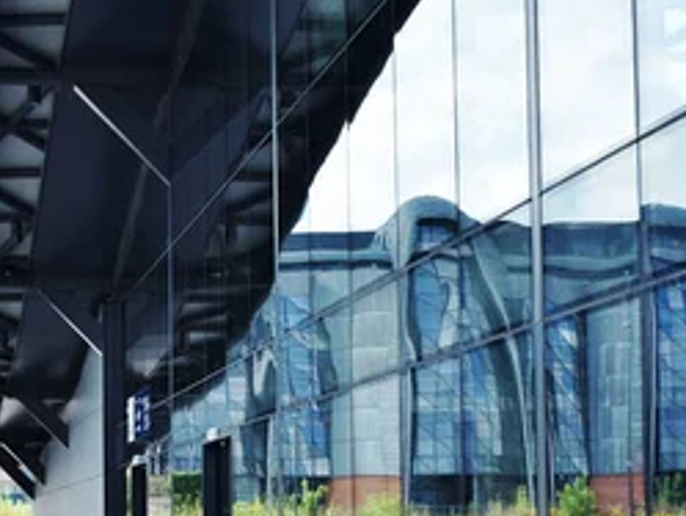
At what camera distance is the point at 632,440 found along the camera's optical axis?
10.1 meters

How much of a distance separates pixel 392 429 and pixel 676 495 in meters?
4.94

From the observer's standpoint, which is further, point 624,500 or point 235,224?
point 235,224

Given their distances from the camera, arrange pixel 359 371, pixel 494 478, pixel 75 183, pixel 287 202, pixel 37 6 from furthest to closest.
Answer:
pixel 75 183 → pixel 37 6 → pixel 287 202 → pixel 359 371 → pixel 494 478

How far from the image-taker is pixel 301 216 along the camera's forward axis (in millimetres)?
17803

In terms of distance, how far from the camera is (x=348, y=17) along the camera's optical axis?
16.3 m

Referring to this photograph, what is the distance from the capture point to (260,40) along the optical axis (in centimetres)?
1987

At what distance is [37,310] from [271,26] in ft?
53.6

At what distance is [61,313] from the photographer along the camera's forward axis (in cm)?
3166

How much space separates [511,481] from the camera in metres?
11.7

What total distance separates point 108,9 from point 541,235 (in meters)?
11.3

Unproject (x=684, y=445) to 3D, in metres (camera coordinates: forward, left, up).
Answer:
(9.42, -1.73, -0.95)

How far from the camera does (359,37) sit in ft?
51.9

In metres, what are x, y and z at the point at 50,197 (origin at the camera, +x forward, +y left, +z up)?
(28.15, 4.52, 0.95)

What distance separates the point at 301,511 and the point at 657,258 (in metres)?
7.87

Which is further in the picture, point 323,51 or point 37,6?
point 37,6

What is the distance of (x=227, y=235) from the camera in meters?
21.4

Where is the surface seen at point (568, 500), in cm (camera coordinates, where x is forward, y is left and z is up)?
(1077, -132, -142)

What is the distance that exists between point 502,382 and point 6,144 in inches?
645

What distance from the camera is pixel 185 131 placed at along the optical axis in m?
23.6

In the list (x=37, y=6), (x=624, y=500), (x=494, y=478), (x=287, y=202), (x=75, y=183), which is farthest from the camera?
(x=75, y=183)

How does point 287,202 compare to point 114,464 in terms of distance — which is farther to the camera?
point 114,464

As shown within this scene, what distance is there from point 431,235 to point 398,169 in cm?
111
